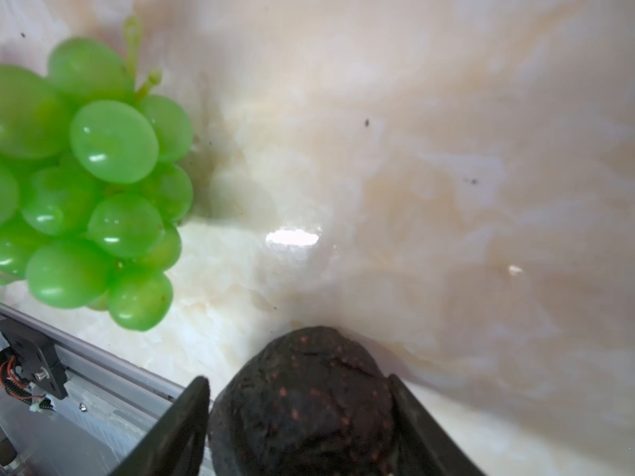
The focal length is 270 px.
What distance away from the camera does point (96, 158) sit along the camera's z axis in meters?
0.06

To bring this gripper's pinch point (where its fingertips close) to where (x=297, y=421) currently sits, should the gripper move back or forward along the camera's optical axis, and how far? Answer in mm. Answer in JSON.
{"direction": "back", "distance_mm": 17}

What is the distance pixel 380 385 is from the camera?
8.8cm

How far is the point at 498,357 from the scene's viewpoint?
91mm

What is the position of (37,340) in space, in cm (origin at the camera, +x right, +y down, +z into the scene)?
(-25.8, 8.8, 22.2)

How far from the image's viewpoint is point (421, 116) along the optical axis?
0.07 meters

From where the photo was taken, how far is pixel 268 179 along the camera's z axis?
9.7cm

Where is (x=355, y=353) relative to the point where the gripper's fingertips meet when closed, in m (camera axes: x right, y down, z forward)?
(0.023, -0.013, 0.001)

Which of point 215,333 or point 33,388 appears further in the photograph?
point 33,388

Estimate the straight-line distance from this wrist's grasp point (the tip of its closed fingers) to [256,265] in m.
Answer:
0.05

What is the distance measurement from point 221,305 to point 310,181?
0.252 ft

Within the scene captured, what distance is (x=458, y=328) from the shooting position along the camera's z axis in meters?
0.09

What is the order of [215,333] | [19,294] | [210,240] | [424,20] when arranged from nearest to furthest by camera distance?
[424,20], [210,240], [215,333], [19,294]

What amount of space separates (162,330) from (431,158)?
16.6cm

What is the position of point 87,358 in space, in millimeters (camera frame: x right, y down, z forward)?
(-200, 98, 214)

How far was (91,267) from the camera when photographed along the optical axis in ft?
0.22

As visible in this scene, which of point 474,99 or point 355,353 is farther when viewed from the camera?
point 355,353

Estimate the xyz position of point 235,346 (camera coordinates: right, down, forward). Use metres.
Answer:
(-0.043, 0.053, 0.136)

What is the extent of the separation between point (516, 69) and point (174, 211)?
0.10 metres

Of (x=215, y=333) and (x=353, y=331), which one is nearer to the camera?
(x=353, y=331)

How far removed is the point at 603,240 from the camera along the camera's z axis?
72 mm

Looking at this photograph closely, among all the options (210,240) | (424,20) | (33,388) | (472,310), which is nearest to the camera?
(424,20)

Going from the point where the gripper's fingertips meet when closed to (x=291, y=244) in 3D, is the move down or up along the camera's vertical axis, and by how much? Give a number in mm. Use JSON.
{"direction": "up", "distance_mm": 48}

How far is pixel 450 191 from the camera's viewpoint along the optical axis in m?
0.08

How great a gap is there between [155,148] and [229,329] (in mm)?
94

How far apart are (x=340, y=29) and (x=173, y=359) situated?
183mm

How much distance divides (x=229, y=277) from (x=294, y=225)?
0.144ft
